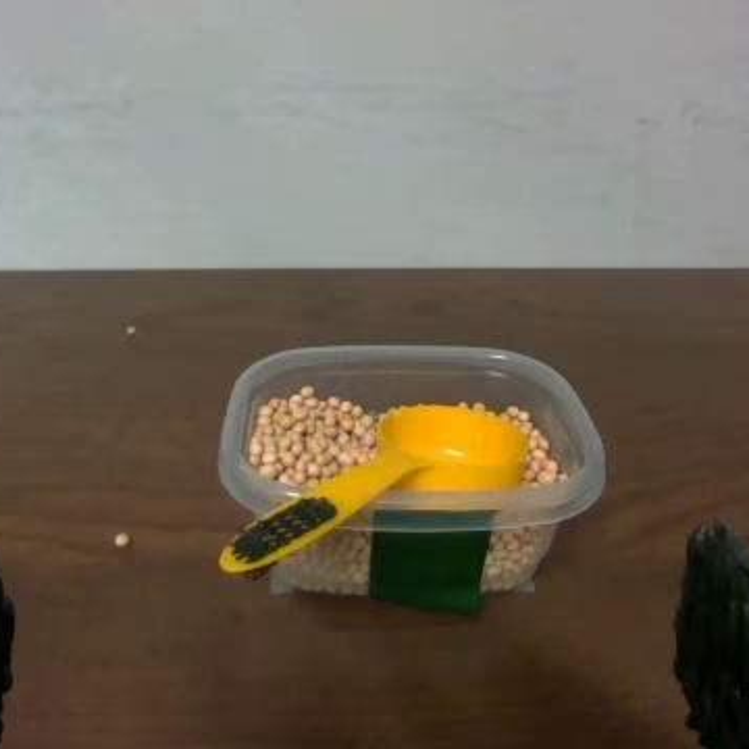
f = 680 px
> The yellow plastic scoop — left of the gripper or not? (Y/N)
N.
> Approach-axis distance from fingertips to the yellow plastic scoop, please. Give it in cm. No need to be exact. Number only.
19
